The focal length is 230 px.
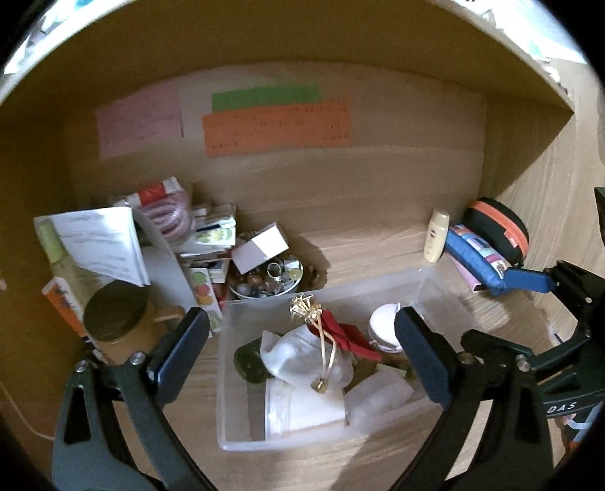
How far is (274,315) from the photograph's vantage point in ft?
0.859

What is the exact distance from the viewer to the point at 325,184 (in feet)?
1.113

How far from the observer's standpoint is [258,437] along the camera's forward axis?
0.553ft

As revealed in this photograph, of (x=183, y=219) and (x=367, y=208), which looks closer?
(x=183, y=219)

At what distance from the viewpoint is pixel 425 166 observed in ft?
1.153

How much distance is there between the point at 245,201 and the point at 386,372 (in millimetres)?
281

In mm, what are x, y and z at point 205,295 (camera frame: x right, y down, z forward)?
(-116, 62, 258)

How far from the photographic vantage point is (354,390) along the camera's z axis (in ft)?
0.535

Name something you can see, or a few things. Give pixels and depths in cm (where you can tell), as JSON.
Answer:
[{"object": "blue patchwork pouch", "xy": [480, 253], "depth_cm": 31.0}, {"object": "pink coil", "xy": [166, 215], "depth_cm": 22.7}, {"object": "small white box", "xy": [259, 245], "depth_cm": 28.8}, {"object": "clear plastic bin", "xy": [265, 302]}, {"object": "dark round lid", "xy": [113, 314], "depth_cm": 16.9}]

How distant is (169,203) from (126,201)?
0.187ft

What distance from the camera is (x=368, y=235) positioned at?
1.303ft

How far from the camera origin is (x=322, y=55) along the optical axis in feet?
0.717

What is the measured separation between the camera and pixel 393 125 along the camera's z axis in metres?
0.308

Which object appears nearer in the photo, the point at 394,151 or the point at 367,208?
the point at 394,151

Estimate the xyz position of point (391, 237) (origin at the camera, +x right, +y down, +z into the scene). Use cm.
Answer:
(16.7, -1.3, 41.0)

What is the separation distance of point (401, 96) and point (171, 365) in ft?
1.324

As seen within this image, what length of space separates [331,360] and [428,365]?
0.312 feet

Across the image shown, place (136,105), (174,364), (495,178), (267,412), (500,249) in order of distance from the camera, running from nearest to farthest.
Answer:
1. (174,364)
2. (267,412)
3. (136,105)
4. (500,249)
5. (495,178)
